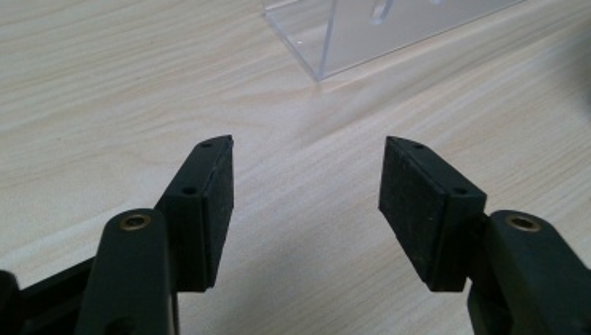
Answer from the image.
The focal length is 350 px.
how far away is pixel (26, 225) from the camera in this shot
Its depth is about 13.1 centimeters.
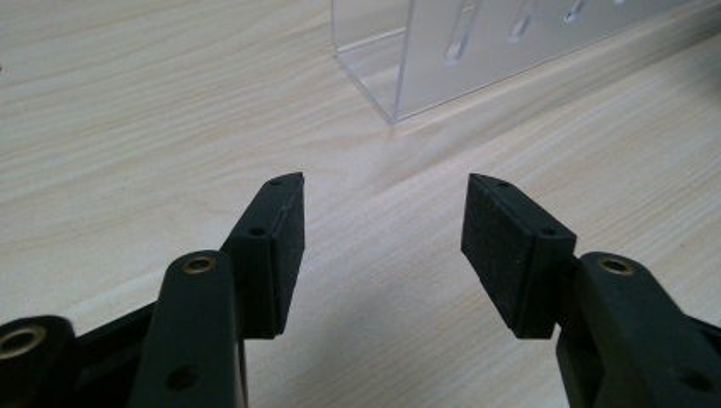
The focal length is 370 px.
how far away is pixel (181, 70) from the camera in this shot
Its depth is about 20.0 centimeters.
